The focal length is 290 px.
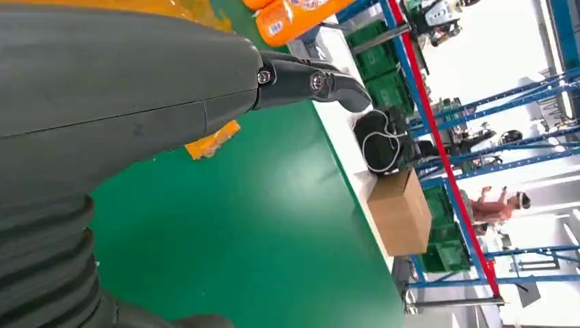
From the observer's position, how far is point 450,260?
8.988ft

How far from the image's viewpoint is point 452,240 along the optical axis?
2680mm

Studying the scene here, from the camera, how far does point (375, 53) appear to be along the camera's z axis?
2369 mm

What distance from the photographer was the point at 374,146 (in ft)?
3.285

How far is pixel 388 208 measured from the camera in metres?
0.914

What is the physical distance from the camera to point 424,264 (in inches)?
113.79

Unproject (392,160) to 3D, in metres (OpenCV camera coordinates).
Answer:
(0.332, -0.020, 0.989)

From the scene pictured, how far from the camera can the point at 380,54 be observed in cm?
235.4

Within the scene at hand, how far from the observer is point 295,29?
66.4 centimetres

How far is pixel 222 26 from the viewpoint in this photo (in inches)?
22.86
